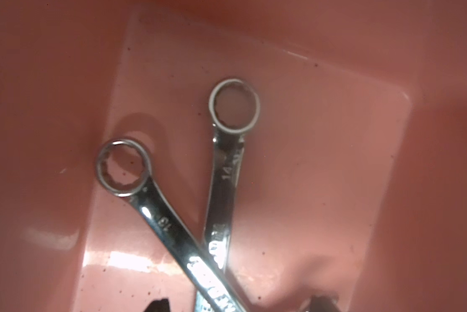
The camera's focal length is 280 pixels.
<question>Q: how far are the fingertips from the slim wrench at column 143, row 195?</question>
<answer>5.8 cm</answer>
